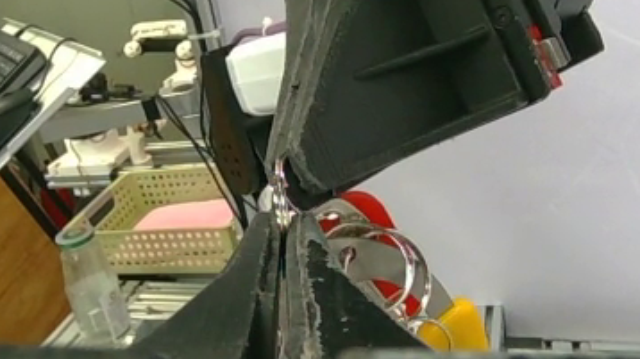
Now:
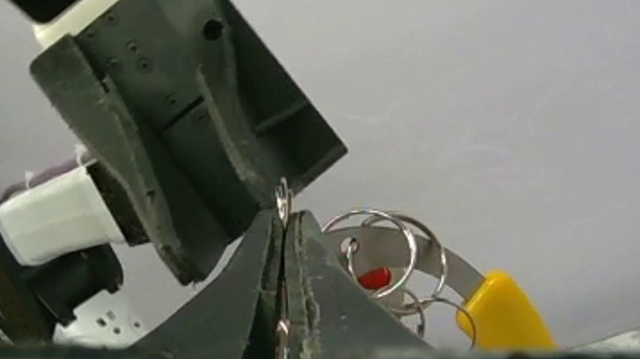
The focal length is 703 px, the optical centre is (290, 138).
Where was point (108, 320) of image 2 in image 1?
hidden
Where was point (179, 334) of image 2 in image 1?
on the gripper
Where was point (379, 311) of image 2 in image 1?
on the gripper
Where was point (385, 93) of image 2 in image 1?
out of view
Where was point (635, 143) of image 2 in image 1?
out of view
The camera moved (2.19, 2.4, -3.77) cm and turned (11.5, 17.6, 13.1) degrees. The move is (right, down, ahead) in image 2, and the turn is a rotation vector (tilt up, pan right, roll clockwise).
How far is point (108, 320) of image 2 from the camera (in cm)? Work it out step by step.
Match in image 1: hidden, so can't triangulate
Depth by eye ≈ 57.1 cm
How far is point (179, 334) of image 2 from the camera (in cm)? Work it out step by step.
Match in image 1: it moves with the camera, so can't triangulate
Depth by eye ≈ 8.3 cm
